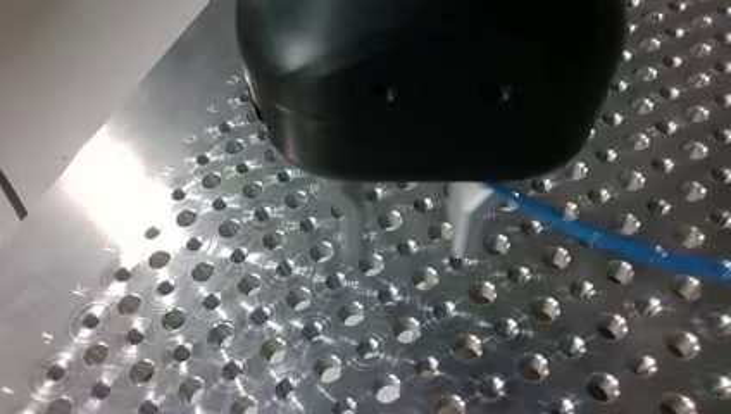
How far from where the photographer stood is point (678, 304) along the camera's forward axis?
0.545 feet

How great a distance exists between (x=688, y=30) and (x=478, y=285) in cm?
16.2

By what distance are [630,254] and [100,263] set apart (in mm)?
196

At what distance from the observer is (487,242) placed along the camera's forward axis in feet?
0.618

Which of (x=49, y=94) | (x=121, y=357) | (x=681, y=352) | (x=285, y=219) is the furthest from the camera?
(x=49, y=94)

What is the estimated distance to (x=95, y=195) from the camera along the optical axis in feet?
0.746

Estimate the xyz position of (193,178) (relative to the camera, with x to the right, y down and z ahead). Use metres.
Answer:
(-0.076, -0.019, 0.225)

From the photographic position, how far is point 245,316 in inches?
7.26

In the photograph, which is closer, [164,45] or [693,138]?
[693,138]

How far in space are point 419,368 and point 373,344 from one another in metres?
0.017

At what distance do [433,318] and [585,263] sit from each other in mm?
55

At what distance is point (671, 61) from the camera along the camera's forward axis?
22.7 centimetres

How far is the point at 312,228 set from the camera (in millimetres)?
202

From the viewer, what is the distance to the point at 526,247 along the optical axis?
7.28 inches

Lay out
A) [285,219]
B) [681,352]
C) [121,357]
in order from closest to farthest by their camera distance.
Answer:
[681,352]
[121,357]
[285,219]

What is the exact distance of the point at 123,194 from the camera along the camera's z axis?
22.6cm

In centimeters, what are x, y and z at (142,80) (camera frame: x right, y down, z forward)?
(-11.7, -7.3, 26.9)

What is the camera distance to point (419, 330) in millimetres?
173

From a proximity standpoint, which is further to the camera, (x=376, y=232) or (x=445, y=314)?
(x=376, y=232)

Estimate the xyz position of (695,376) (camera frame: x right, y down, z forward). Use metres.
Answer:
(0.095, 0.045, 0.154)

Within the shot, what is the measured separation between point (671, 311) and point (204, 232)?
6.62 inches

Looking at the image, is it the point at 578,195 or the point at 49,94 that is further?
the point at 49,94

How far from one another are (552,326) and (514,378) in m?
0.021
